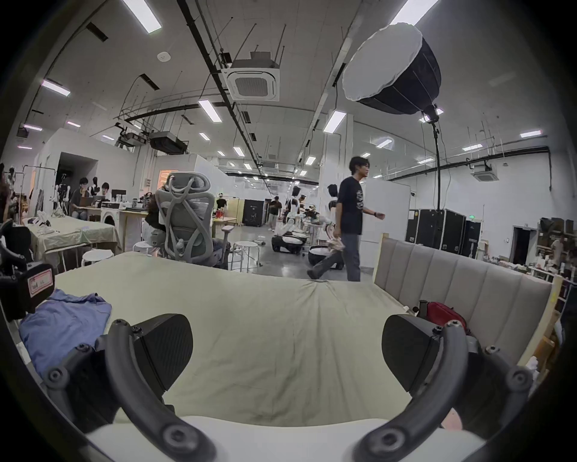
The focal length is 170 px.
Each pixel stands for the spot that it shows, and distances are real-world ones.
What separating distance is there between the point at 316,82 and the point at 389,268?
200.84 inches

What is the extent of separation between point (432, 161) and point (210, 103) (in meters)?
8.394

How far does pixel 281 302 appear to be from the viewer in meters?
0.781

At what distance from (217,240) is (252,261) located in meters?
1.376

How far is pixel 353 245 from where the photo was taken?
6.282 ft

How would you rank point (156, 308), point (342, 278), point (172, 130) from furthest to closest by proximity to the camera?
1. point (172, 130)
2. point (342, 278)
3. point (156, 308)

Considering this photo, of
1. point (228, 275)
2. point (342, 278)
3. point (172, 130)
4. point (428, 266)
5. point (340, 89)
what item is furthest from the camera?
point (172, 130)

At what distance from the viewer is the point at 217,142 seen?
6629mm

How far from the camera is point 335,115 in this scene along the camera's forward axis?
336.5 cm

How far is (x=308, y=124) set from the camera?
5878 millimetres

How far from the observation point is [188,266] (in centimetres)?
102.0

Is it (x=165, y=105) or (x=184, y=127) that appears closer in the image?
(x=165, y=105)

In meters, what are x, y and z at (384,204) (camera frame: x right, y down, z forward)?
(1.803, -0.511, 2.868)

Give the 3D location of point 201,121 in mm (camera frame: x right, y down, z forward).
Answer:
(-3719, -4687, 5758)

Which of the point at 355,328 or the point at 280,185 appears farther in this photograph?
the point at 280,185

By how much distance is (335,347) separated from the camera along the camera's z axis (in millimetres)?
485

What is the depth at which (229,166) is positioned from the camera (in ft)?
24.210

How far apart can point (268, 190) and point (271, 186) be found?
0.840 ft

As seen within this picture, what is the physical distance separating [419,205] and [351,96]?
7.093 meters

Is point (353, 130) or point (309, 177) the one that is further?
point (309, 177)

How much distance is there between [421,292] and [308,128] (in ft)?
21.307

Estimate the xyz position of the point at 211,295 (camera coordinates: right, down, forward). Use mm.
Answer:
(-369, 308, 729)

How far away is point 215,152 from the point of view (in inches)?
272.94
